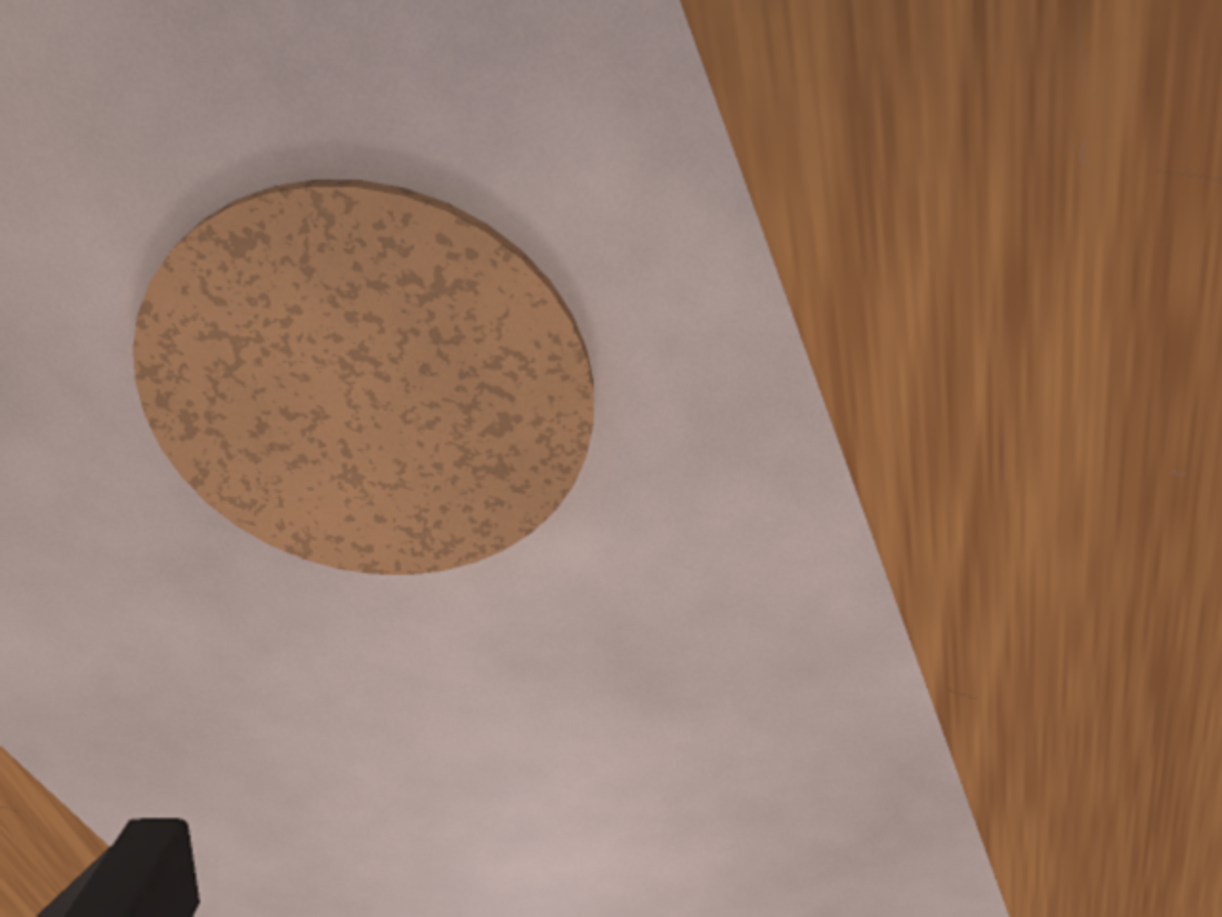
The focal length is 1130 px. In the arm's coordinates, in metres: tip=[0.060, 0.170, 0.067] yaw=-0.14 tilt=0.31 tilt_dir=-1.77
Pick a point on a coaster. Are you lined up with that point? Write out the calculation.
Coaster: at (365, 377)
Going straight down, the gripper lands at: (688, 188)
Gap right in the image ~ -0.071 m
Gap up in the image ~ -0.042 m
Image right, in the arm's axes = (cos(yaw), sin(yaw)) = (cos(-0.14), sin(-0.14)) = (0.990, -0.140)
Image up, in the arm's axes = (-sin(yaw), cos(yaw)) = (0.140, 0.990)
Move = gap right * image right + gap up * image up = -0.071 * (0.990, -0.140) + (-0.042) * (0.140, 0.990) = (-0.076, -0.032) m
Goal = tip + move = (0.060, 0.170) + (-0.076, -0.032) = (-0.016, 0.138) m
Distance to move = sqrt((-0.076)**2 + (-0.032)**2) = 0.082 m
Lined up (within 0.02 m)? 0.082 >= 0.02, so no
